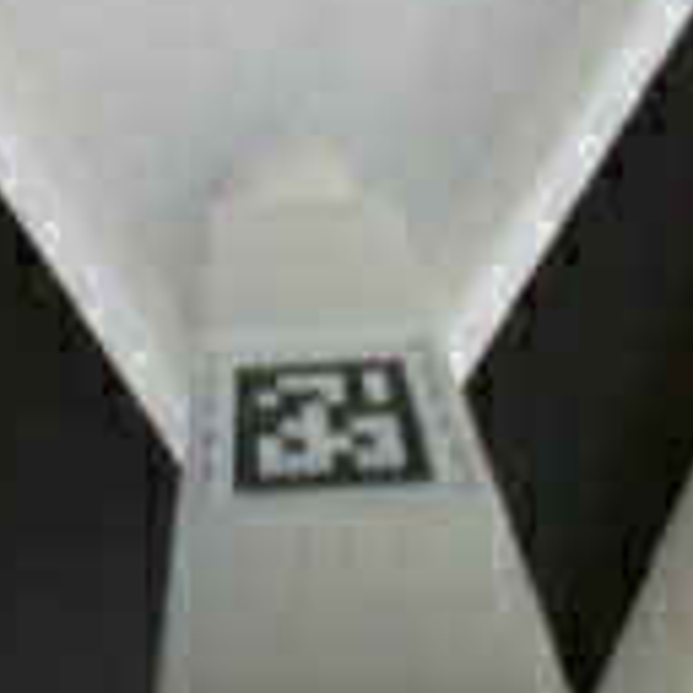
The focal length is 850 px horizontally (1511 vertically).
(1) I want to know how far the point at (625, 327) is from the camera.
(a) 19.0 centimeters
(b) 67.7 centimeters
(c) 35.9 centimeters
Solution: (a) 19.0 centimeters
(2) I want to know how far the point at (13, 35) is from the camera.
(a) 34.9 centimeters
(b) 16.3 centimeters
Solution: (b) 16.3 centimeters
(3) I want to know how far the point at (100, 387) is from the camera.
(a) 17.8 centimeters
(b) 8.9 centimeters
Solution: (a) 17.8 centimeters
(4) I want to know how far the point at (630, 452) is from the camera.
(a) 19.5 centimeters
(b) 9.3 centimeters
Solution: (a) 19.5 centimeters
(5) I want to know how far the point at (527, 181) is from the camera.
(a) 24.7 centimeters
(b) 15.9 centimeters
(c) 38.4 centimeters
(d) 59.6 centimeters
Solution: (b) 15.9 centimeters
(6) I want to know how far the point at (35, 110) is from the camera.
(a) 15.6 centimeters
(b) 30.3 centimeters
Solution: (a) 15.6 centimeters
